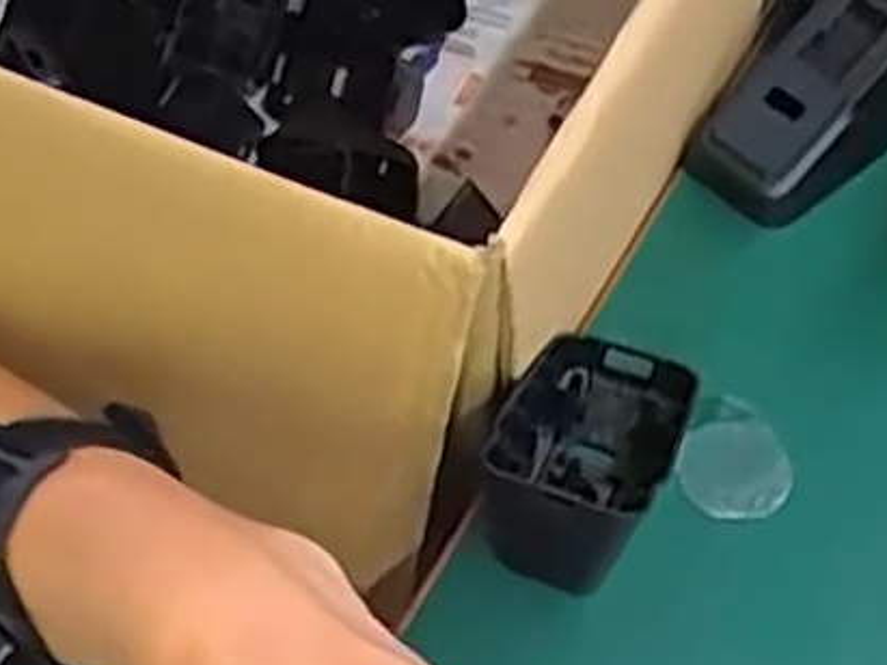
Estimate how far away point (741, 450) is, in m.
0.37
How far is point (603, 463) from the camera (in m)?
0.35
